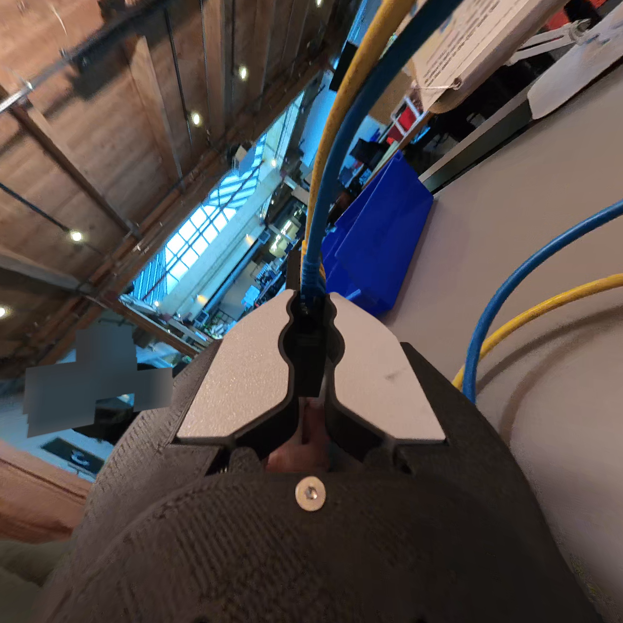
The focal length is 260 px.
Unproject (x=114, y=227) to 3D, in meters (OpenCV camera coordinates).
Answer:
(-3.313, -1.412, 4.400)

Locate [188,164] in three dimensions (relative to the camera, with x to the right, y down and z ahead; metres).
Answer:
(-2.352, -2.791, 4.980)

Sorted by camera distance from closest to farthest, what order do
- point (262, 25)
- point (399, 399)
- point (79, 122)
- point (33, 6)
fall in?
point (399, 399) < point (33, 6) < point (79, 122) < point (262, 25)

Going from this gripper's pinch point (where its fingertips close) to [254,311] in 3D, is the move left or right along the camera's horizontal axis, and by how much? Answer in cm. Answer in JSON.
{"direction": "left", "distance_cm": 2.4}

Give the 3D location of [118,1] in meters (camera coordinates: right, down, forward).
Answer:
(-1.617, -2.601, 2.191)

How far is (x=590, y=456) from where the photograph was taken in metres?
0.11

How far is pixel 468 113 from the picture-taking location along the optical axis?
1.52 metres

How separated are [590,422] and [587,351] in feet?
0.12

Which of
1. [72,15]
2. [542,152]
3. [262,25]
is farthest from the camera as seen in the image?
[262,25]

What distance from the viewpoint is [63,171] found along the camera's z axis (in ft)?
9.90

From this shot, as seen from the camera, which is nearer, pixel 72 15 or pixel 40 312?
pixel 72 15

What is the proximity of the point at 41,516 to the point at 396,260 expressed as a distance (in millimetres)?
857

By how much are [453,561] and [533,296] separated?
0.19m

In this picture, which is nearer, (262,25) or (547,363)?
(547,363)

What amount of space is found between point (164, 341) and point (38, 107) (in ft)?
11.73

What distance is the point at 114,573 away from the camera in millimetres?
41

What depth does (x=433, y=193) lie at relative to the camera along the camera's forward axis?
0.50 metres

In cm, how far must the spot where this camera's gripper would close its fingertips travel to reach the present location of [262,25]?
602.9

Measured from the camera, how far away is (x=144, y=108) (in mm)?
3420

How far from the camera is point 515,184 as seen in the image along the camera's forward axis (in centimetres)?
27.6

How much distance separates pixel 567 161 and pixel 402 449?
12.26 inches

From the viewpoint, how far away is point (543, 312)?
148 mm

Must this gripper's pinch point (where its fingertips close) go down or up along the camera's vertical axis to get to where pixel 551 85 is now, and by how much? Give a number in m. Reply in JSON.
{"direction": "up", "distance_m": 0.288}

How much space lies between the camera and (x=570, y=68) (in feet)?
1.06

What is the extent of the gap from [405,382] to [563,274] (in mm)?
165

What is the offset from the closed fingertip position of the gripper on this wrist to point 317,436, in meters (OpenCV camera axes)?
(0.005, 0.107, 0.062)

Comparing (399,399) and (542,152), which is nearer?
(399,399)
